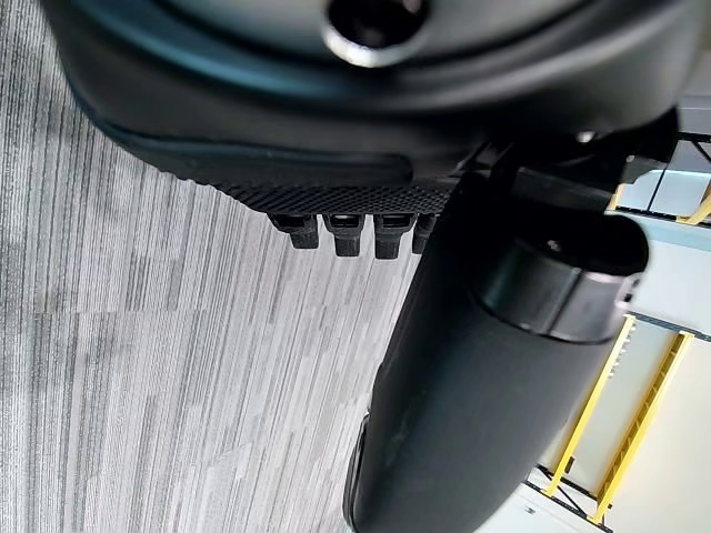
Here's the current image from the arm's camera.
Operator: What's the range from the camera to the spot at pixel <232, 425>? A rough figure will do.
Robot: About 97 centimetres
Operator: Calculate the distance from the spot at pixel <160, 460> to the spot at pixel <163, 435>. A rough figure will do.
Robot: About 7 centimetres
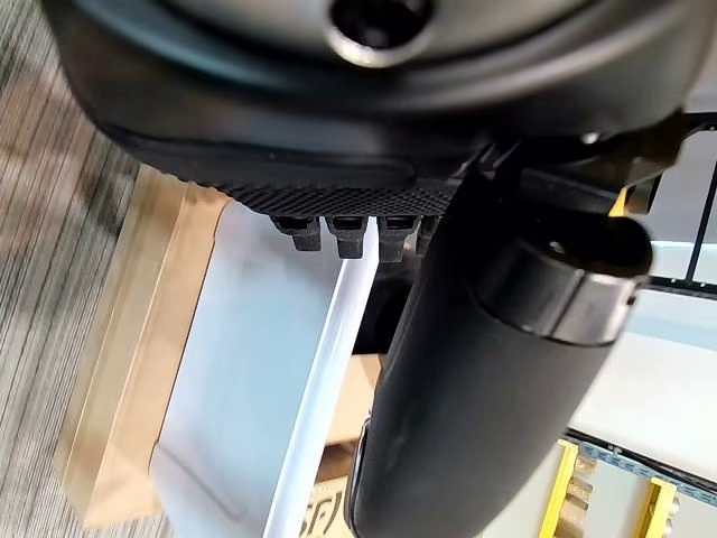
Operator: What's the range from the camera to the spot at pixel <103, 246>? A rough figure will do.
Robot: About 50 centimetres
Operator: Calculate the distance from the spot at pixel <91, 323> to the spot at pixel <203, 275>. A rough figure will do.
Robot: About 21 centimetres
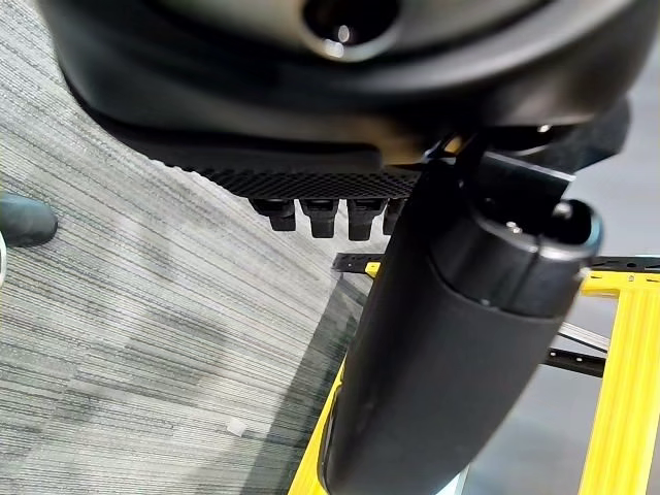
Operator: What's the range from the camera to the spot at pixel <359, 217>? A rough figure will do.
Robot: About 17 centimetres
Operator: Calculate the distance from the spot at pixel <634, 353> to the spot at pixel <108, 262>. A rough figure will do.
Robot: About 73 centimetres
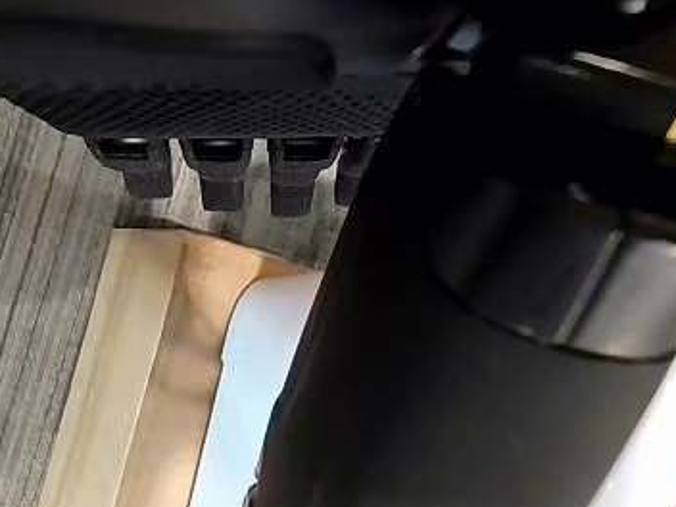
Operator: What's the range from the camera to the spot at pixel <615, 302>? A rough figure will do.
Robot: About 7 centimetres
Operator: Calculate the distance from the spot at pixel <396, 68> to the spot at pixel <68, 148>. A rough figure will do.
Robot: About 49 centimetres
